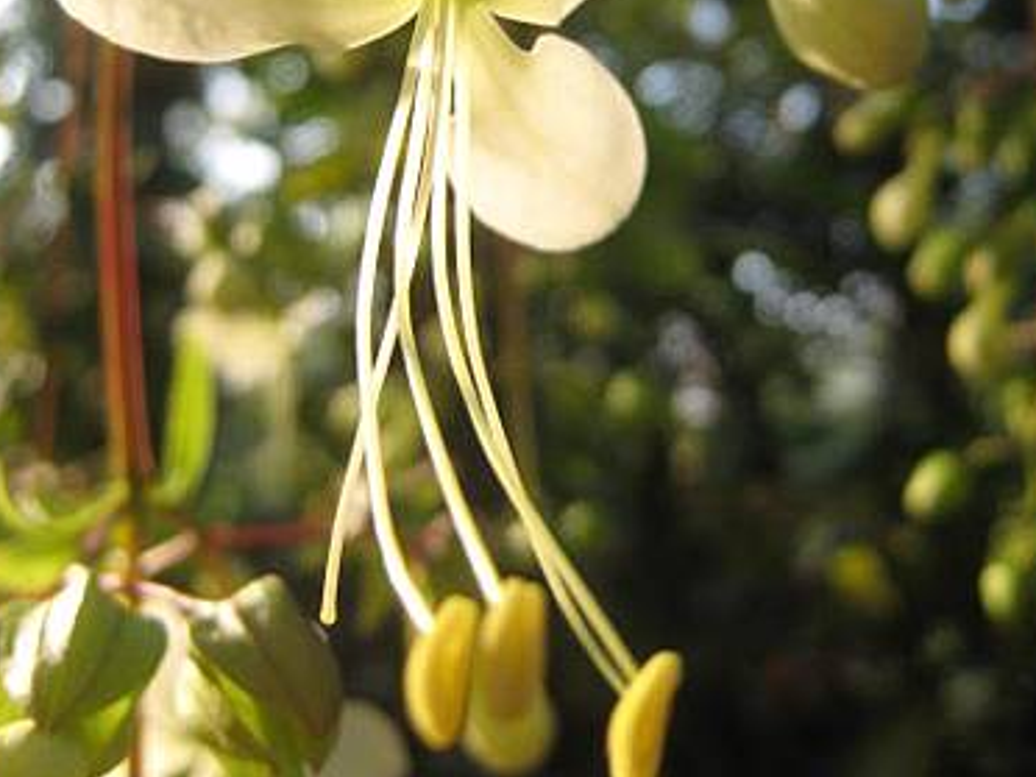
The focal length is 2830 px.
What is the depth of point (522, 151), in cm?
13.1
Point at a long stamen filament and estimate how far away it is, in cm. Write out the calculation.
Pixel: (483, 394)
Opposite edges: (449, 26), (616, 689)
Size in pixels = √((616 − 449)² + (689 − 26)²) = 684 px
True size ≈ 3.0 cm
Depth = focal length × true size ÷ size in pixels = 2830 × 3.0 ÷ 684 = 12.4 cm
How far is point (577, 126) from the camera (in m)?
0.128
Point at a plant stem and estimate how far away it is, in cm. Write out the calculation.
Pixel: (121, 271)
Opposite edges: (98, 37), (132, 488)
Size in pixels = √((132 − 98)² + (488 − 37)²) = 452 px
True size ≈ 2.3 cm
Depth = focal length × true size ÷ size in pixels = 2830 × 2.3 ÷ 452 = 14.4 cm
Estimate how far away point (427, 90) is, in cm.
12.7
